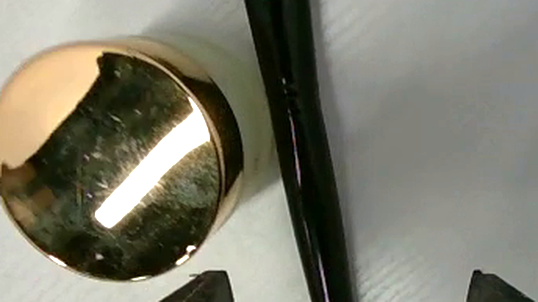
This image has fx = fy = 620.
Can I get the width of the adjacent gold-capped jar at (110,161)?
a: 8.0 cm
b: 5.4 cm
b
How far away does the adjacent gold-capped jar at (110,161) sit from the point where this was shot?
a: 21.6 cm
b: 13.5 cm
b
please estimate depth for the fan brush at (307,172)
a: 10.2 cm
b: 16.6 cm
b
